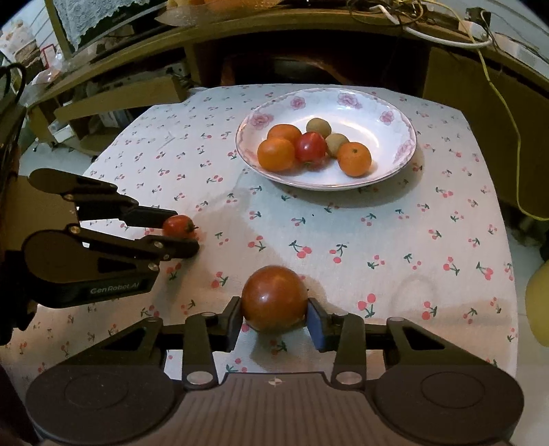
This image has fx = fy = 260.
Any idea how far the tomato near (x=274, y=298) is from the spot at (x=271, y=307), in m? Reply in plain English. The estimated distance from the spot at (x=271, y=307) to the tomato near (x=274, y=298) is 0.005 m.
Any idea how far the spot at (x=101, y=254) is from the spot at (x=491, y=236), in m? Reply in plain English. The estimated distance from the spot at (x=491, y=236) to the spot at (x=101, y=254) is 0.301 m.
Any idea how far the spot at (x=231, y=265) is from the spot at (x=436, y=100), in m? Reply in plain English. The estimated distance from the spot at (x=436, y=100) to the spot at (x=231, y=265) is 0.388 m.
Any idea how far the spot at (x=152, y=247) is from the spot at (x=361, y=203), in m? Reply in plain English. The estimated distance from the spot at (x=361, y=203) to the spot at (x=152, y=247) is 0.173 m.
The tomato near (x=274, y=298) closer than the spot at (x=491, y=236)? yes
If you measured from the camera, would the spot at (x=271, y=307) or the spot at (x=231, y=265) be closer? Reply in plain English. Weighing the spot at (x=271, y=307) against the spot at (x=231, y=265) for camera distance, the nearer is the spot at (x=271, y=307).
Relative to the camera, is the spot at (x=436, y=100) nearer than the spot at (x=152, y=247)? no
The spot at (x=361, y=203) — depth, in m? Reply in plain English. The spot at (x=361, y=203) is at a depth of 0.214 m.
